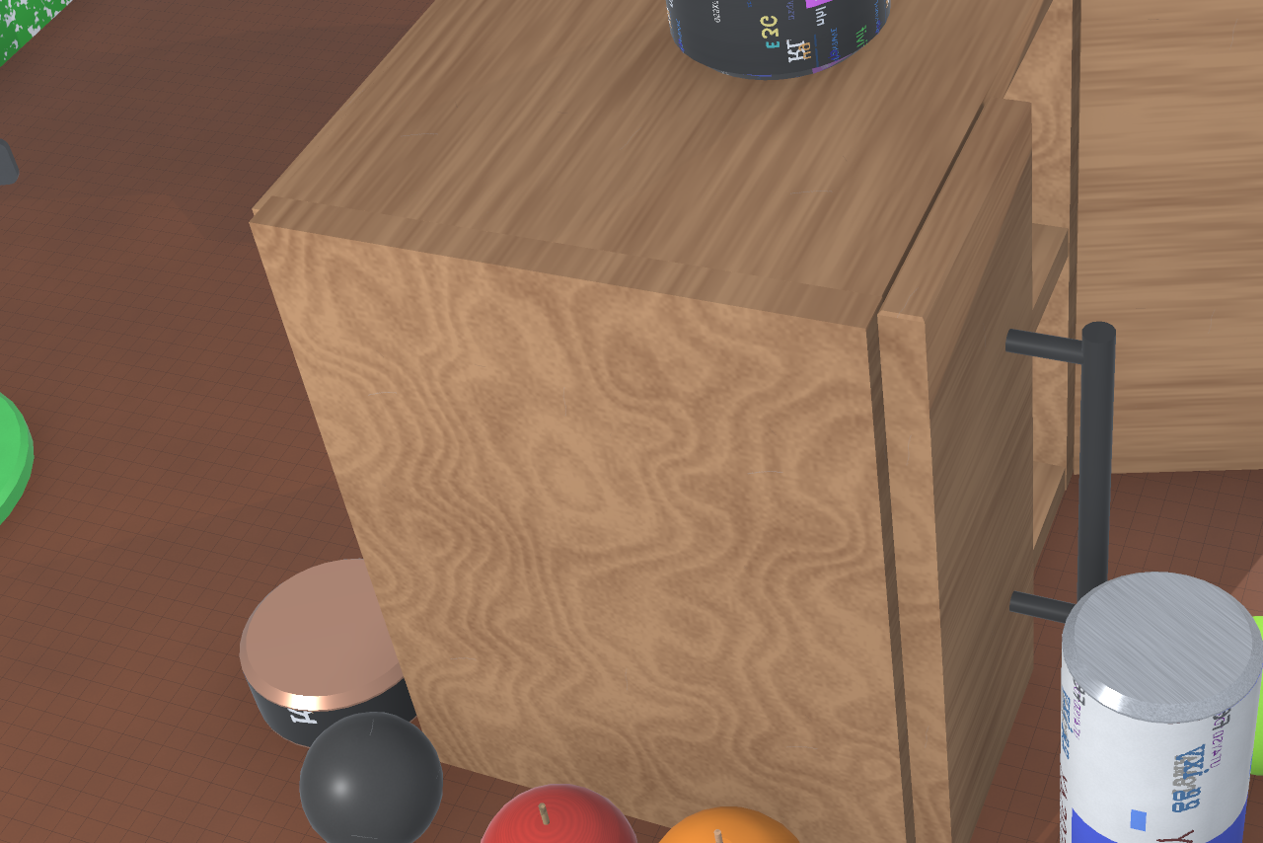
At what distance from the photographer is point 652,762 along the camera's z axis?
753mm

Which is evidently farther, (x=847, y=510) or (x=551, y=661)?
(x=551, y=661)

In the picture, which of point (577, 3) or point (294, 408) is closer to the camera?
point (577, 3)

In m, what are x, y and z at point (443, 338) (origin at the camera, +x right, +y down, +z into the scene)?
(-0.060, -0.027, 0.631)

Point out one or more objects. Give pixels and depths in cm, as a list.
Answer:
- ball (371,781): 75.4 cm

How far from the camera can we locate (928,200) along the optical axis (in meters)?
0.591

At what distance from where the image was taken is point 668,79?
2.163 ft

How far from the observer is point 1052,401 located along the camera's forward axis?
0.851m

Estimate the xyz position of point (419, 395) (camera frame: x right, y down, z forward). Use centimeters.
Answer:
(-7.1, -0.9, 65.7)

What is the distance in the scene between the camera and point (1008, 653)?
0.755m

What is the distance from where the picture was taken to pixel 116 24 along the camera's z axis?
1.317 meters

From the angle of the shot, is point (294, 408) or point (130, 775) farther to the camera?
point (294, 408)

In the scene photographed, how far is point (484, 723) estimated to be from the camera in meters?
0.785

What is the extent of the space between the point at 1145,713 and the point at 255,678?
374 millimetres

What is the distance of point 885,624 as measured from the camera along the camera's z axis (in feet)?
2.092

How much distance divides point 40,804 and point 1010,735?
40.7cm

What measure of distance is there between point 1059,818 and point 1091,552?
12.2cm

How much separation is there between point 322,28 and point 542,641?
2.179ft
